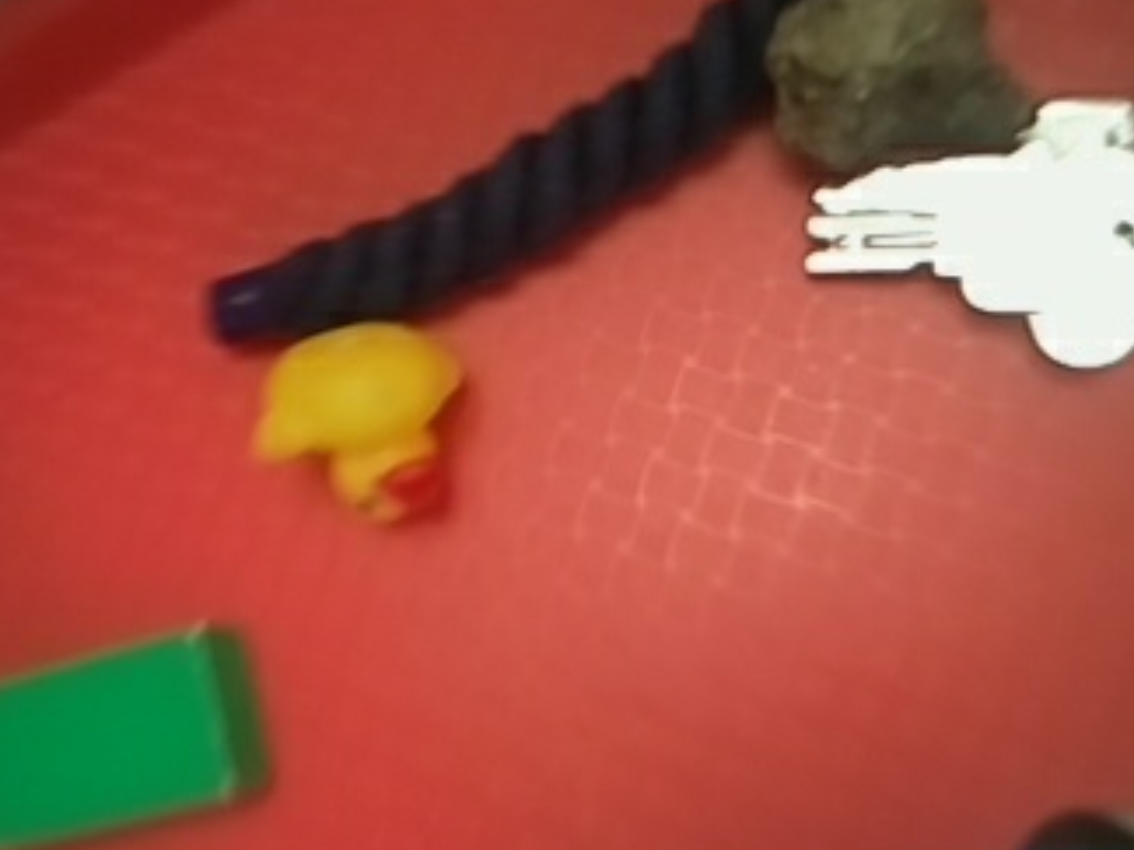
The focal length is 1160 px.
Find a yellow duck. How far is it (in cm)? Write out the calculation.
Position in the image: (351, 397)
Edges: (346, 498), (369, 324)
Size in the image = √((369 - 346)² + (498 - 324)²) = 176 px
True size ≈ 2.8 cm
Depth = focal length · true size / size in the image = 1160 · 2.8 / 176 = 18.5 cm
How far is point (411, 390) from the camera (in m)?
0.182
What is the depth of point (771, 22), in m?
0.178
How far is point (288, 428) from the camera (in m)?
0.182
